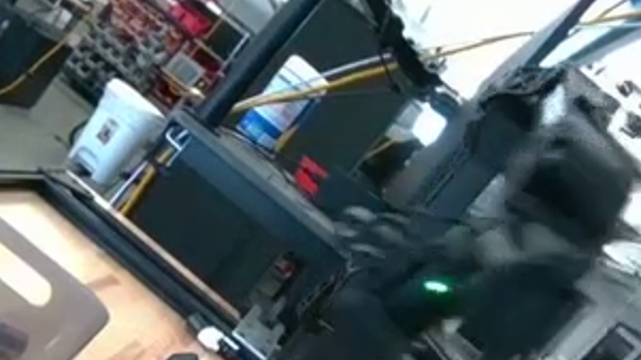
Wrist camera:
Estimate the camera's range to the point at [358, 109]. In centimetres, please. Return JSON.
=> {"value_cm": 143.4}
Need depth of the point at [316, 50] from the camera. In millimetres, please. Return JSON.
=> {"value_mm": 1348}
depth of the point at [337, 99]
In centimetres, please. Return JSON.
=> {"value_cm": 143.4}
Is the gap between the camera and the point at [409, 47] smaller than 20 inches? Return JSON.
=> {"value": false}
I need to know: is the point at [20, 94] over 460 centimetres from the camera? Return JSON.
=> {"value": false}
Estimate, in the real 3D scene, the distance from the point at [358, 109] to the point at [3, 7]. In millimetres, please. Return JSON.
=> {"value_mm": 2427}
